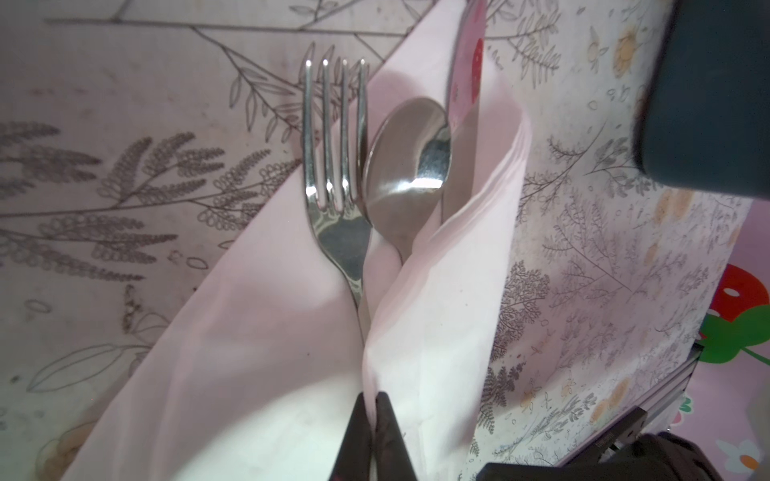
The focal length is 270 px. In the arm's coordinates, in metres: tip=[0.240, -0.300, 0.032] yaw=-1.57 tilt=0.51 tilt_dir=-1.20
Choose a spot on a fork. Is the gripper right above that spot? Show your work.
Fork: at (340, 233)
Where the gripper would land: (346, 368)
Gap right in the picture ~ -0.002 m
Gap up in the picture ~ 0.055 m
Picture right, in the arm's axes = (cos(yaw), sin(yaw)) = (cos(-1.57), sin(-1.57)) = (0.001, -1.000)
Picture up, in the arm's axes = (-sin(yaw), cos(yaw)) = (1.000, 0.001)
Move = gap right * picture right + gap up * picture up = -0.002 * (0.001, -1.000) + 0.055 * (1.000, 0.001) = (0.055, 0.002) m
Target = tip + move = (0.240, -0.300) + (0.055, 0.002) = (0.295, -0.298) m
Length of the move = sqrt(0.055**2 + 0.002**2) = 0.055 m
Lined up (within 0.02 m)? 0.055 >= 0.02, so no
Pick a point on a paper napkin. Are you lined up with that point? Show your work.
Paper napkin: at (258, 354)
Where the gripper would land: (346, 368)
Gap right in the picture ~ -0.033 m
Gap up in the picture ~ 0.019 m
Picture right, in the arm's axes = (cos(yaw), sin(yaw)) = (cos(-1.57), sin(-1.57)) = (0.001, -1.000)
Picture up, in the arm's axes = (-sin(yaw), cos(yaw)) = (1.000, 0.001)
Move = gap right * picture right + gap up * picture up = -0.033 * (0.001, -1.000) + 0.019 * (1.000, 0.001) = (0.019, 0.033) m
Target = tip + move = (0.240, -0.300) + (0.019, 0.033) = (0.259, -0.267) m
Length of the move = sqrt(0.019**2 + 0.033**2) = 0.038 m
Lined up (within 0.02 m)? 0.038 >= 0.02, so no
